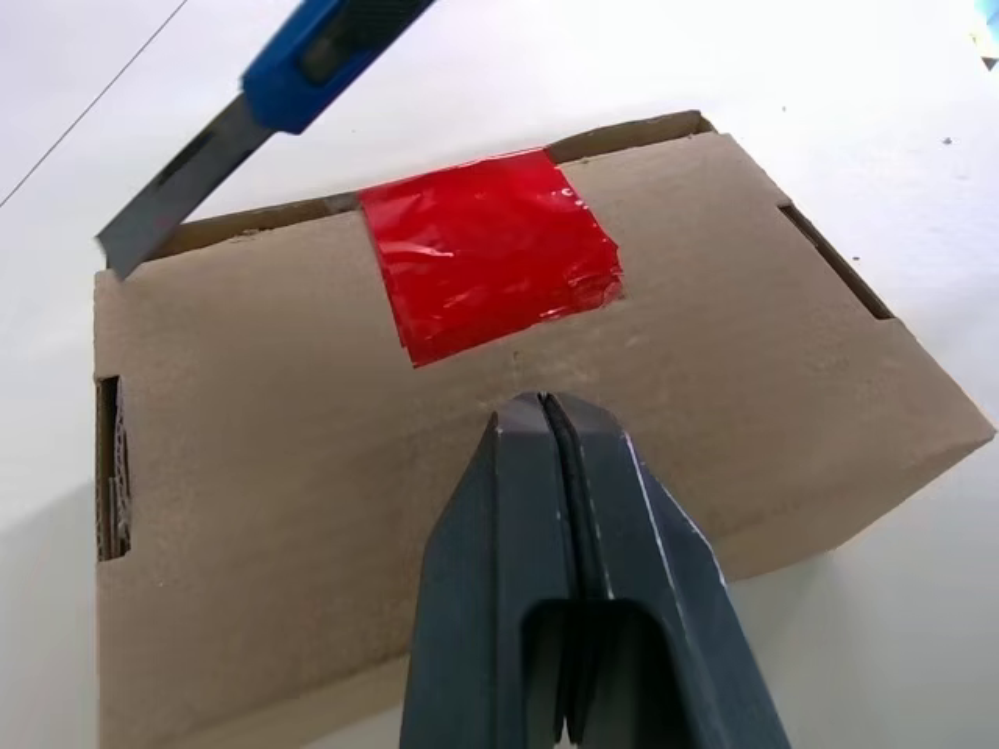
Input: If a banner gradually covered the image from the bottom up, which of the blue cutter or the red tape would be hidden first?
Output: The red tape.
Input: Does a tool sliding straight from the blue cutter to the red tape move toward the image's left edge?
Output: No.
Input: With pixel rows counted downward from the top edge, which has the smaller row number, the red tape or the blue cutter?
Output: The blue cutter.
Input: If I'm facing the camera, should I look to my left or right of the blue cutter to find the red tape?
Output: Left.
